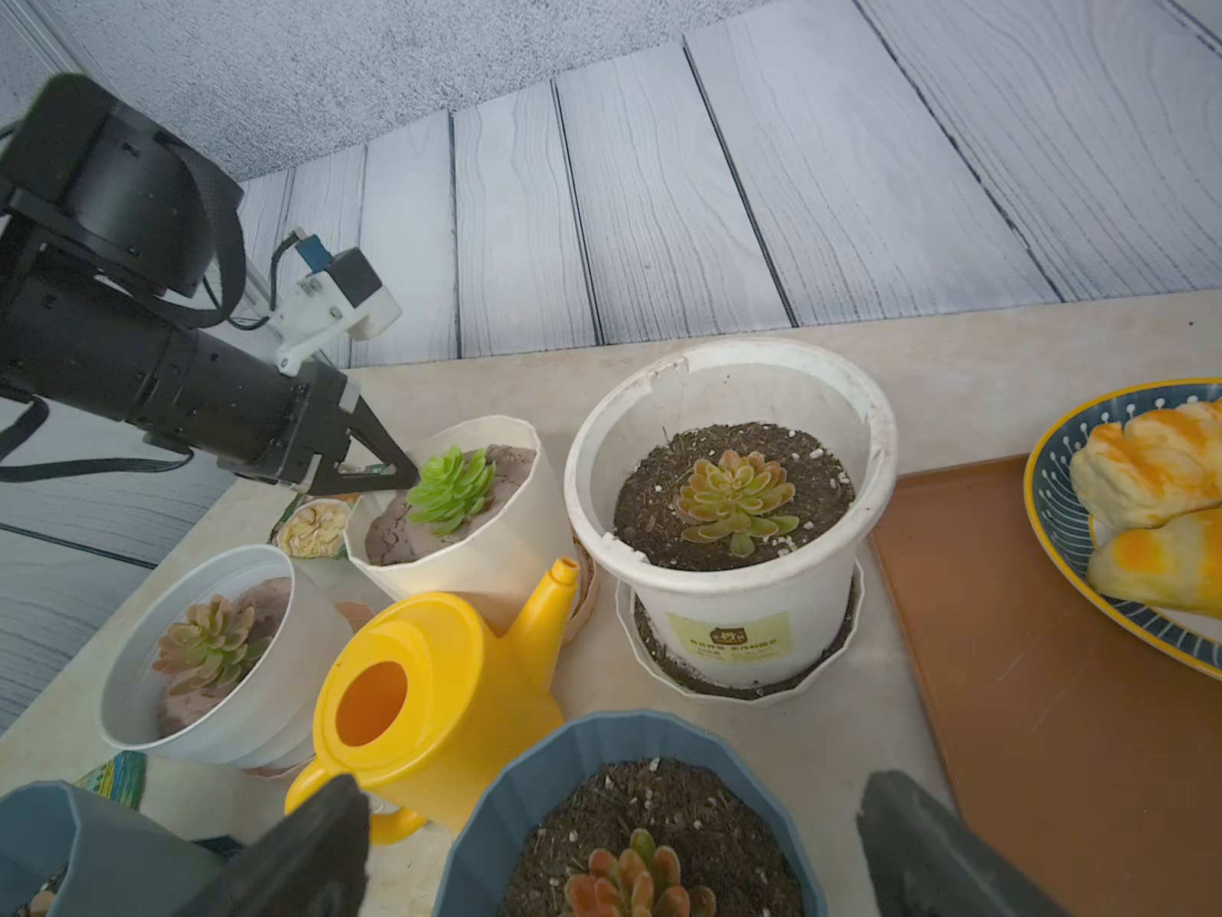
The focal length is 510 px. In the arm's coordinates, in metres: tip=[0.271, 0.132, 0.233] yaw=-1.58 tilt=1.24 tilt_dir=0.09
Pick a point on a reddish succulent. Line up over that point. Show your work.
Reddish succulent: at (632, 886)
Going straight down, the gripper lands at: (727, 898)
Gap right in the image ≈ -0.033 m
Gap up in the image ≈ 0.004 m
Image right, in the arm's axes = (cos(yaw), sin(yaw)) = (cos(-1.58), sin(-1.58)) = (-0.009, -1.000)
Image up, in the arm's axes = (-sin(yaw), cos(yaw)) = (1.000, -0.009)
Move = gap right * image right + gap up * image up = -0.033 * (-0.009, -1.000) + 0.004 * (1.000, -0.009) = (0.004, 0.033) m
Goal = tip + move = (0.271, 0.132) + (0.004, 0.033) = (0.275, 0.165) m
Distance to move = sqrt(0.004^2 + 0.033^2) = 0.033 m
Lined up before the move (within 0.02 m)? 0.033 >= 0.02, so no
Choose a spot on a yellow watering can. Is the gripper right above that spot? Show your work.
Yellow watering can: at (434, 704)
Going straight down, the gripper lands at: (727, 898)
Gap right in the image ≈ -0.124 m
Gap up in the image ≈ 0.070 m
Image right, in the arm's axes = (cos(yaw), sin(yaw)) = (cos(-1.58), sin(-1.58)) = (-0.009, -1.000)
Image up, in the arm's axes = (-sin(yaw), cos(yaw)) = (1.000, -0.009)
Move = gap right * image right + gap up * image up = -0.124 * (-0.009, -1.000) + 0.070 * (1.000, -0.009) = (0.071, 0.123) m
Goal = tip + move = (0.271, 0.132) + (0.071, 0.123) = (0.342, 0.255) m
Distance to move = sqrt(0.071^2 + 0.123^2) = 0.142 m
Lined up (within 0.02 m)? 0.142 >= 0.02, so no
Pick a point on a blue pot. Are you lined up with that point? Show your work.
Blue pot: at (602, 740)
Going straight down, the gripper lands at: (727, 898)
Gap right in the image ≈ -0.043 m
Gap up in the image ≈ 0.051 m
Image right, in the arm's axes = (cos(yaw), sin(yaw)) = (cos(-1.58), sin(-1.58)) = (-0.009, -1.000)
Image up, in the arm's axes = (-sin(yaw), cos(yaw)) = (1.000, -0.009)
Move = gap right * image right + gap up * image up = -0.043 * (-0.009, -1.000) + 0.051 * (1.000, -0.009) = (0.051, 0.043) m
Goal = tip + move = (0.271, 0.132) + (0.051, 0.043) = (0.322, 0.175) m
Distance to move = sqrt(0.051^2 + 0.043^2) = 0.067 m
Lined up (within 0.02 m)? 0.067 >= 0.02, so no
